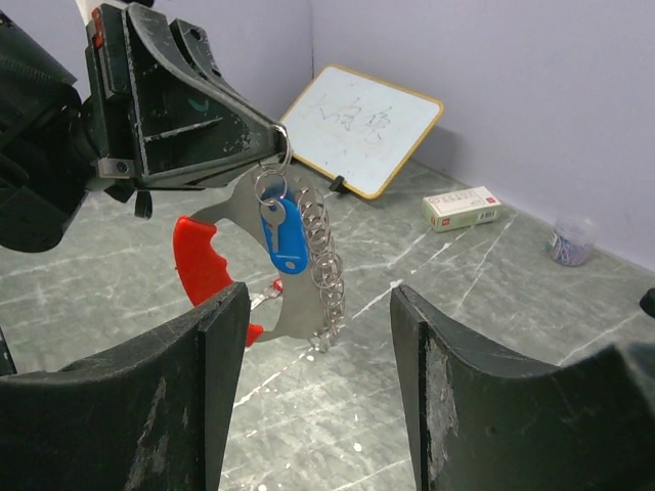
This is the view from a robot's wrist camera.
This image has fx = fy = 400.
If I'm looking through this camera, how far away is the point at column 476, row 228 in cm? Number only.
65.1
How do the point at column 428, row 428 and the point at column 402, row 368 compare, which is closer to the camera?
point at column 428, row 428
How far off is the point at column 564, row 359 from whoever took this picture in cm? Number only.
46.6
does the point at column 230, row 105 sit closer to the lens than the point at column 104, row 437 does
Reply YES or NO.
NO
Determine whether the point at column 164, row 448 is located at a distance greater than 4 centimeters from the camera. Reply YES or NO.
YES
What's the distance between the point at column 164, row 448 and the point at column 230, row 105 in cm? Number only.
16.8
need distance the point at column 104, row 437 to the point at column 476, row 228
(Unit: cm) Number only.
65.0
